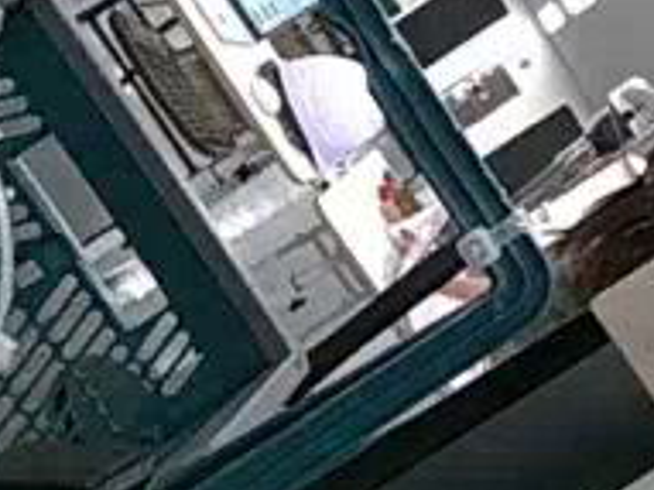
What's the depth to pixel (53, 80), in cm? Its depth is about 32.7 cm.
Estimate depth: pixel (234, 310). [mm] 339 mm from the camera.
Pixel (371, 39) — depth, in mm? Approximately 170 mm.
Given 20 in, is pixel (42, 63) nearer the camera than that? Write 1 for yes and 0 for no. 1
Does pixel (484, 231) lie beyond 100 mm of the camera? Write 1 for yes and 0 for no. 1
